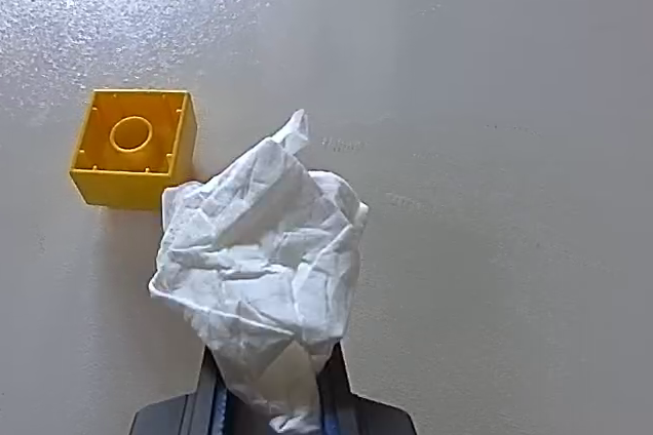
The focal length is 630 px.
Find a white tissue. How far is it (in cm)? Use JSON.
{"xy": [258, 253], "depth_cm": 11.3}
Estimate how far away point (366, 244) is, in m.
0.186
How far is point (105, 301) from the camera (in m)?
0.180
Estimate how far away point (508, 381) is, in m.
0.162
